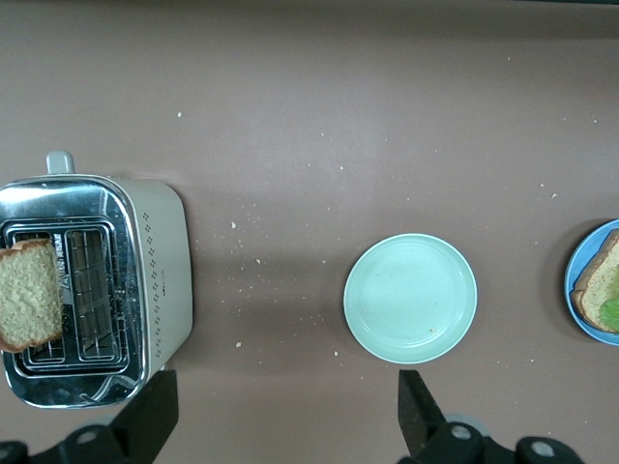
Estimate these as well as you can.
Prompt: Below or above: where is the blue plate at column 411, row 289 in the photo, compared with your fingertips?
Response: Above

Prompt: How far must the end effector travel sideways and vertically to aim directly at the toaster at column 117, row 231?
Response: Left by 18.7 centimetres / up by 4.8 centimetres

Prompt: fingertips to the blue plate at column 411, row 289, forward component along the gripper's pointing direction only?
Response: About 40.2 centimetres

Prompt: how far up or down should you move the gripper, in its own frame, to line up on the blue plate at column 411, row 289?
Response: Down by 5.4 centimetres

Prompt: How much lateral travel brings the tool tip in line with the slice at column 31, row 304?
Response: Left by 27.0 centimetres

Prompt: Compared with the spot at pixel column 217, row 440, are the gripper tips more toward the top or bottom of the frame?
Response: Top

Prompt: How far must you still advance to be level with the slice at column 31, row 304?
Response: About 20.4 centimetres

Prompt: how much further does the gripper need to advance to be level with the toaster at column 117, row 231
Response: About 21.7 centimetres

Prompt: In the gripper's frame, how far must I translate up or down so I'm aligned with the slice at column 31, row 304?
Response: Down by 2.5 centimetres

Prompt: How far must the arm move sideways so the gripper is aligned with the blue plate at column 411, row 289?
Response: Right by 16.0 centimetres

